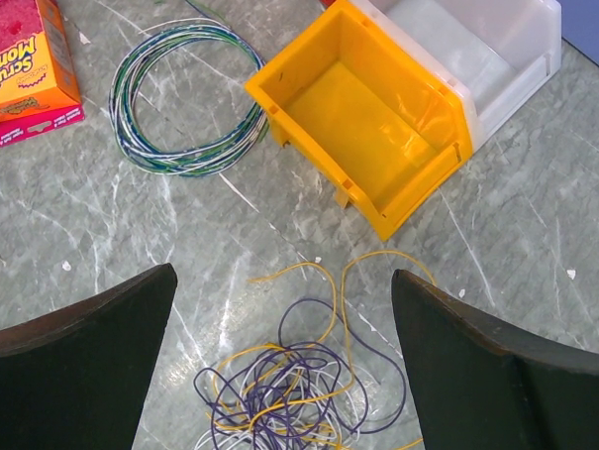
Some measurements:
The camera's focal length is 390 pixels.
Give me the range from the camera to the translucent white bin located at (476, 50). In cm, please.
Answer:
40.5
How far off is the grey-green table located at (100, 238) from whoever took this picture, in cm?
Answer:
39.7
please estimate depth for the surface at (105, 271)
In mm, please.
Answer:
392
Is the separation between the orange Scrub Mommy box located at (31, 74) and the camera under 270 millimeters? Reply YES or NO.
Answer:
NO
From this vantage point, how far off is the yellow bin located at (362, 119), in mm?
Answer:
401
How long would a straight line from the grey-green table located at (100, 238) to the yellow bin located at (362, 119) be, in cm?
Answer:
29.7
